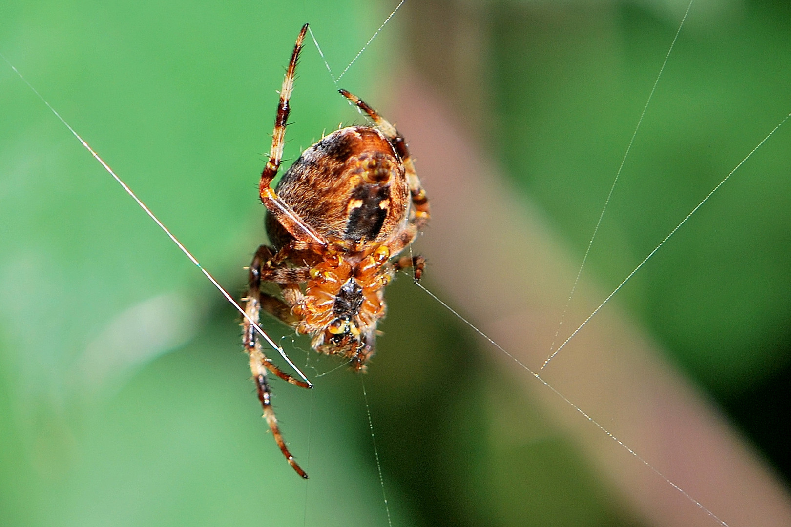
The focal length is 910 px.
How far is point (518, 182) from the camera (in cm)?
7.7
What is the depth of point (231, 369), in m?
0.070
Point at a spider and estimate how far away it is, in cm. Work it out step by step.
Position in the image: (330, 242)
Opposite edges: (289, 463), (362, 103)
Apparent span = sqrt((362 - 289)**2 + (463 - 103)**2) = 367 px
Actual span ~ 2.3 cm
Distance from the camera = focal length * actual span / apparent span = 910 * 2.3 / 367 = 5.7 cm
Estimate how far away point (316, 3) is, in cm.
6.2
